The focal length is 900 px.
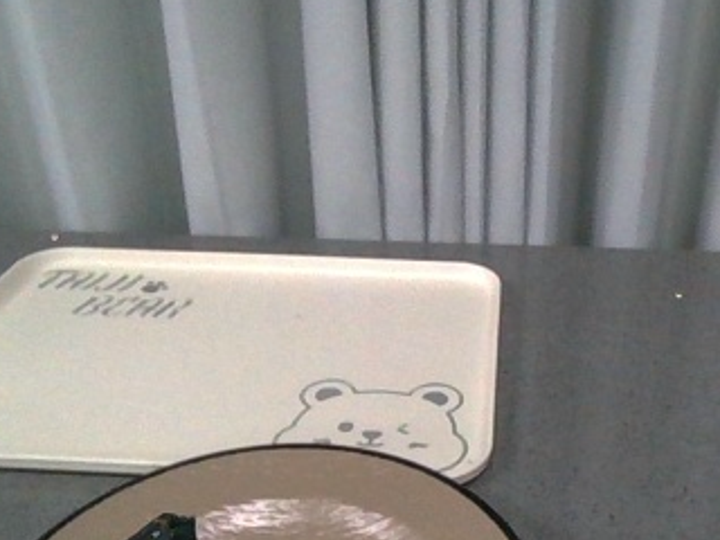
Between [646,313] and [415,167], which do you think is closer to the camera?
[646,313]

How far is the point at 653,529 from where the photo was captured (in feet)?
1.41

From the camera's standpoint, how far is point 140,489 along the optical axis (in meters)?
0.42

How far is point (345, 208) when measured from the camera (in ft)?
2.49

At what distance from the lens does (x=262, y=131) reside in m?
0.76

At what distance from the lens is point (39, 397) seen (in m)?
0.57

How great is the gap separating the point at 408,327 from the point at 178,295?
0.18 meters

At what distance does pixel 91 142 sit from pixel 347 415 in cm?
37.4

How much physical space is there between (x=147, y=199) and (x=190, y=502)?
44.5 cm

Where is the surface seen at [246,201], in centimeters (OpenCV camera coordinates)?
(-9.4, -5.7, 78.1)

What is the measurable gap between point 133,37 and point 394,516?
1.631 ft

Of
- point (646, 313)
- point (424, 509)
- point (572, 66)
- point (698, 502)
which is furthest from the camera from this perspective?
point (572, 66)

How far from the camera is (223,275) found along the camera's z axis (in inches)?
28.17

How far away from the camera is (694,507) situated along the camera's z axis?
1.451 feet

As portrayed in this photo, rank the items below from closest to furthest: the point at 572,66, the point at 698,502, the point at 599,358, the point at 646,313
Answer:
the point at 698,502, the point at 599,358, the point at 646,313, the point at 572,66

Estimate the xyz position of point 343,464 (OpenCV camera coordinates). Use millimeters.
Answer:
(-8, 95, 434)

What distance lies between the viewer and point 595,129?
72.3cm

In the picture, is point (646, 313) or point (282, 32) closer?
point (646, 313)

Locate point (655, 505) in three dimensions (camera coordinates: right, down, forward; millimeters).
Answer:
(154, 123, 446)

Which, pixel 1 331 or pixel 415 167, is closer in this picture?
pixel 1 331

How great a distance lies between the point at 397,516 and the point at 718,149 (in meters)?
0.45

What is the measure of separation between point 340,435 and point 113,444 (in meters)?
0.13

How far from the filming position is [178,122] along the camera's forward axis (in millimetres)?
748
